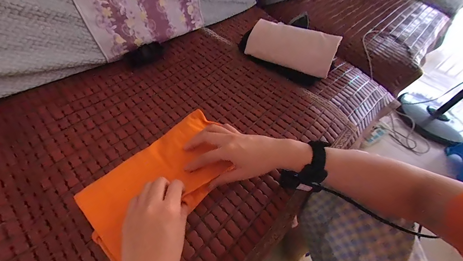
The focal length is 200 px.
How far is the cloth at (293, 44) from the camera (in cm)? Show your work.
Opposite edges: (249, 34), (334, 58)
True span ~ 24.7 cm
Span in the image = sqrt((334 - 249)**2 + (58 - 34)**2) = 88 px
Distance from the camera = focal length * true span / span in the image = 200 * 24.7 / 88 = 56.1 cm
